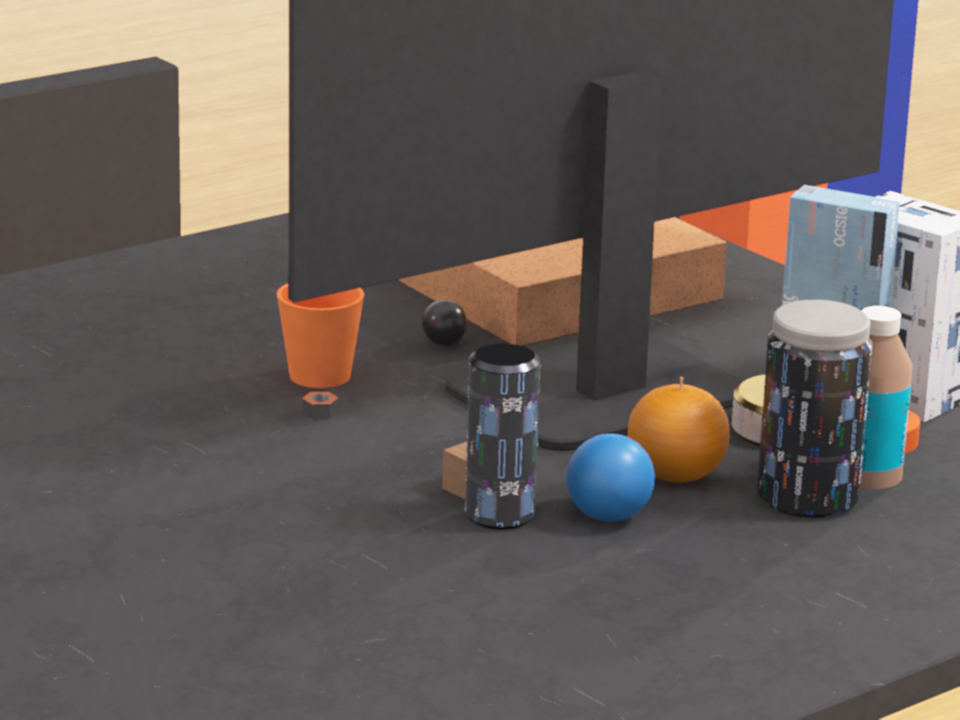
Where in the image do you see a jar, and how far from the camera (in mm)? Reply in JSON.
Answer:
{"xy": [814, 408], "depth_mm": 2088}

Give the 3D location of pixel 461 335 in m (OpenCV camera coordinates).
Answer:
(-0.016, -0.021, 2.425)

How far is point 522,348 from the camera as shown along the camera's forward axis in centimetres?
207.8

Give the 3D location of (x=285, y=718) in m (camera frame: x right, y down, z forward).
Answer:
(-0.128, 0.236, 1.825)

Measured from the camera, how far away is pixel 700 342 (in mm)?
2458

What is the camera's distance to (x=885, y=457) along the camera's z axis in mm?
2173

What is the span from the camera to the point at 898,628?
196.5 centimetres

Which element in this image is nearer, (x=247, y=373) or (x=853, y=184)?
(x=247, y=373)

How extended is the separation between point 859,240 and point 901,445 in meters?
0.180

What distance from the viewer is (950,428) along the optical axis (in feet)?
7.534

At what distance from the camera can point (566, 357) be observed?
2.391m

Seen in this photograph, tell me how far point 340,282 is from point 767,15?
0.450m

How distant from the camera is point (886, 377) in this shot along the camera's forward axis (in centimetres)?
214.6

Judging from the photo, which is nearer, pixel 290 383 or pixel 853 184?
pixel 290 383

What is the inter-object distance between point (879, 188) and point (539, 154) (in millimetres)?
2096

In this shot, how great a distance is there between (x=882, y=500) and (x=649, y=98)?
372 millimetres

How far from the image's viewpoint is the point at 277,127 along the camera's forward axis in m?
5.840

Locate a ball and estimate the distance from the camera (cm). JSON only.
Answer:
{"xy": [444, 322], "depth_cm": 241.2}

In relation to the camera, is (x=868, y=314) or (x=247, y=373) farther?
(x=247, y=373)
